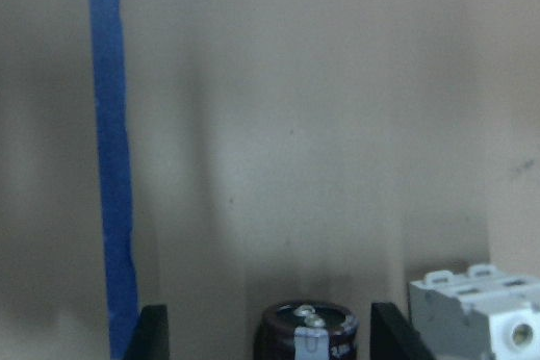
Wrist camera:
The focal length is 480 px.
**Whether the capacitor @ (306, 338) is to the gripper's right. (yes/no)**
Yes

